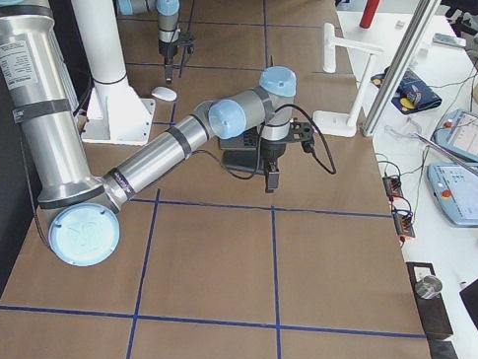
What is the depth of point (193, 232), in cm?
118.4
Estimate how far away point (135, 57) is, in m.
1.758
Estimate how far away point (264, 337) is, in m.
0.988
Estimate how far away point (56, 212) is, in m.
0.613
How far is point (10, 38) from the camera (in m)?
0.548
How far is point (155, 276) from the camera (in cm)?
109.2
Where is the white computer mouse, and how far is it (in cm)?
(164, 93), 156.5 cm
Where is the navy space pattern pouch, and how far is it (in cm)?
(411, 94), 172.6 cm
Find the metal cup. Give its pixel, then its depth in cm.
(429, 286), 108.2 cm
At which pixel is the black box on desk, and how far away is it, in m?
(428, 287), 1.079 m
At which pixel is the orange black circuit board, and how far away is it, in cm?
(392, 184), 138.4 cm
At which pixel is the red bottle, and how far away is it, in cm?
(374, 0), 201.3 cm
